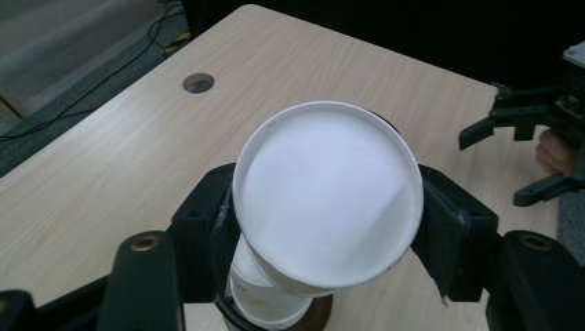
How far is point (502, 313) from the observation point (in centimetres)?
6.5

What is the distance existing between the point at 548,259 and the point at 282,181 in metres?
0.061

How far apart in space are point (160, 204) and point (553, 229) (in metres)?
0.455

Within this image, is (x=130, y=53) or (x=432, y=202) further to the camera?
(x=130, y=53)

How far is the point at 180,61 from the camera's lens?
1.626 feet

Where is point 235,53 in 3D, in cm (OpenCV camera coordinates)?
(-9.9, -19.3, 51.1)

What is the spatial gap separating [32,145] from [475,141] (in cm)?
151.7

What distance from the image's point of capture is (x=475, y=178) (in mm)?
379

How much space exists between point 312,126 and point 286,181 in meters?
0.018

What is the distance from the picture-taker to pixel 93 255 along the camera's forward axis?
1.027 feet

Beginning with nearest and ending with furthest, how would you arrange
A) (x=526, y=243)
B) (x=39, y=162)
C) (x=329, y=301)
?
(x=526, y=243), (x=329, y=301), (x=39, y=162)

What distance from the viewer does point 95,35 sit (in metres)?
1.379

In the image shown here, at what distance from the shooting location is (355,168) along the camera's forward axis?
84mm

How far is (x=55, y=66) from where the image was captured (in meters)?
1.296

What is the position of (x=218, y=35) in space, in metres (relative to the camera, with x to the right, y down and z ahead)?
(-0.134, -0.236, 0.538)

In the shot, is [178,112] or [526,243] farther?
[178,112]

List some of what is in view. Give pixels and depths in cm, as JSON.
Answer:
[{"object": "cup", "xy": [327, 193], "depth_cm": 8.2}]

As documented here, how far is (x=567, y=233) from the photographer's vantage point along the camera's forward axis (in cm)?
99.7
